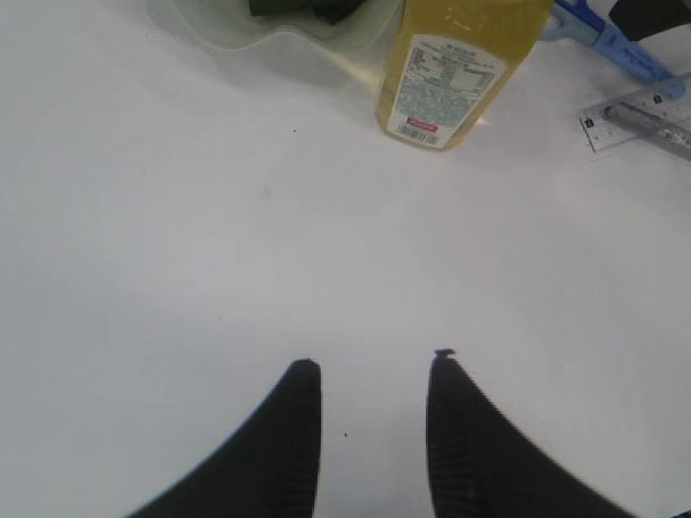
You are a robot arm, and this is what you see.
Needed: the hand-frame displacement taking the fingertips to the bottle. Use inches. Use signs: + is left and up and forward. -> -1.4, +2.4, +6.3
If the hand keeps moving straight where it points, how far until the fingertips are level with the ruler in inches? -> 11.1
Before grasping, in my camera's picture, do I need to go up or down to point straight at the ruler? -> up
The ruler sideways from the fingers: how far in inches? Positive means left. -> -7.4
